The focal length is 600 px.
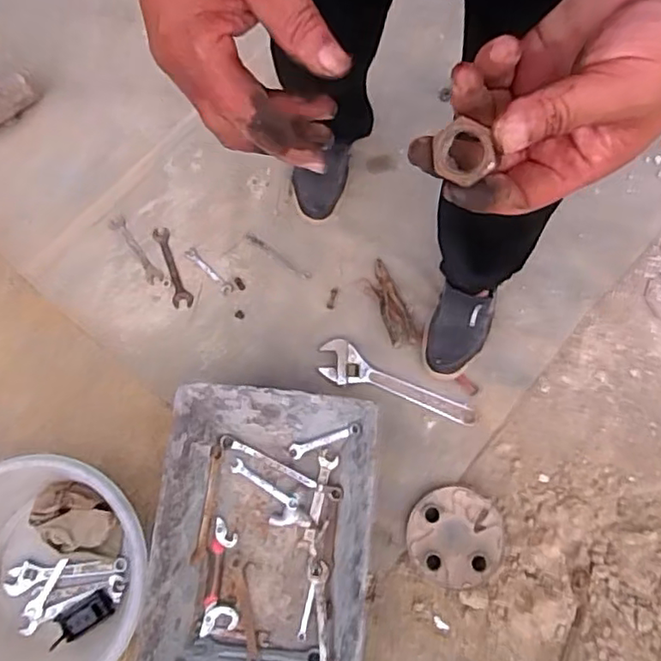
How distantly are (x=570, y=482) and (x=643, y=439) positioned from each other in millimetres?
147

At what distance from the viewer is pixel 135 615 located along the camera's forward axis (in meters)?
0.887

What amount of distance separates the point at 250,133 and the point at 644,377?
0.945m

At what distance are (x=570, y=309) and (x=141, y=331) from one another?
764mm

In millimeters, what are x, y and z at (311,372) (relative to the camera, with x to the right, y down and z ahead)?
(-31, 70, 1045)

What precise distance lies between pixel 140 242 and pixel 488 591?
2.742 ft

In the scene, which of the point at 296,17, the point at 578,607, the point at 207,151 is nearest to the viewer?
the point at 296,17

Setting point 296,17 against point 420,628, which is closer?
point 296,17

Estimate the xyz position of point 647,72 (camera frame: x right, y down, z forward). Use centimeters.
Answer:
(13.6, -11.1, 24.7)

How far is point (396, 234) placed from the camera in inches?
42.48

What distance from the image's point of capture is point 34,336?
109.1cm

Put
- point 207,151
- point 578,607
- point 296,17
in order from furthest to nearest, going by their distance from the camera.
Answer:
point 207,151 → point 578,607 → point 296,17

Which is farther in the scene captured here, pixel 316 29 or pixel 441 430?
pixel 441 430

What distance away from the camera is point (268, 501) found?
1009 millimetres

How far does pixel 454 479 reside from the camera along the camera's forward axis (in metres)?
1.017

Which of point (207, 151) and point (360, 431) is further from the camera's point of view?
point (207, 151)

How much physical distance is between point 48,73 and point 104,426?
0.683m

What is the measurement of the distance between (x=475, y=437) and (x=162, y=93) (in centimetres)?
84.8

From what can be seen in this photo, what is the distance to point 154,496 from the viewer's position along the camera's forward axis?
1025 mm

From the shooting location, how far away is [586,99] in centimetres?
25.4

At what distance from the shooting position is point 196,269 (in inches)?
43.32

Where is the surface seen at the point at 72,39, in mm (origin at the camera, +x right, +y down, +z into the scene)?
(-500, -566, 1148)

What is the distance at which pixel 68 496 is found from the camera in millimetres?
978
